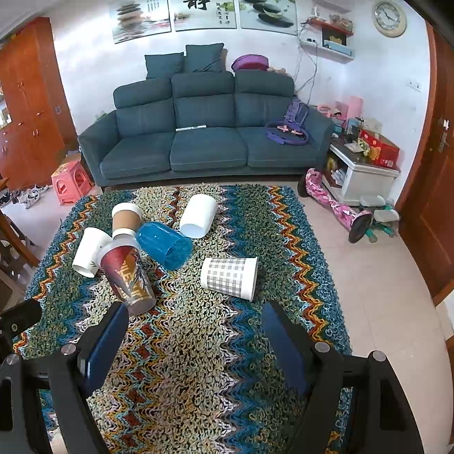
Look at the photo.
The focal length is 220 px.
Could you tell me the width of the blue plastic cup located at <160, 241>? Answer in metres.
Measured across, the blue plastic cup located at <160, 241> comes to 0.064 m.

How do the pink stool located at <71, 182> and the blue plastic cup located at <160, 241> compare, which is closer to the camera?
Between the pink stool located at <71, 182> and the blue plastic cup located at <160, 241>, the lens is nearest to the blue plastic cup.

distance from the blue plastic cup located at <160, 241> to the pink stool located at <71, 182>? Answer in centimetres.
distance from the blue plastic cup located at <160, 241> to the pink stool located at <71, 182> is roughly 176.7 cm

